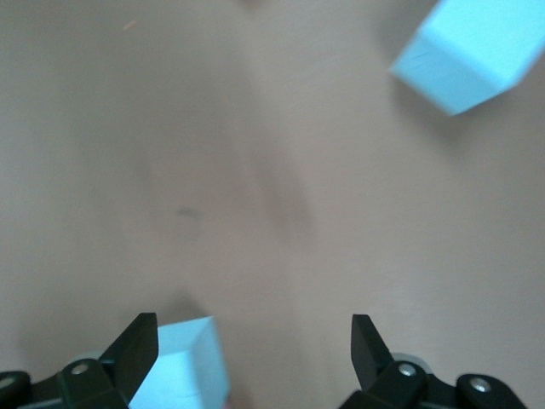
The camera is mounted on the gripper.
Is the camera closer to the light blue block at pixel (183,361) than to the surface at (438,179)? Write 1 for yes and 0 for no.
1

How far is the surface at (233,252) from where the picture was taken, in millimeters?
Approximately 260 millimeters.

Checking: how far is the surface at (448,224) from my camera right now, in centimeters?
Approximately 25 centimeters.

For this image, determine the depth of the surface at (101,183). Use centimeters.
Approximately 27 centimeters.

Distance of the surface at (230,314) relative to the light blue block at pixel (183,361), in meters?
Approximately 0.06 meters.

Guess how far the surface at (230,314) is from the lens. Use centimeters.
Approximately 26 centimeters.

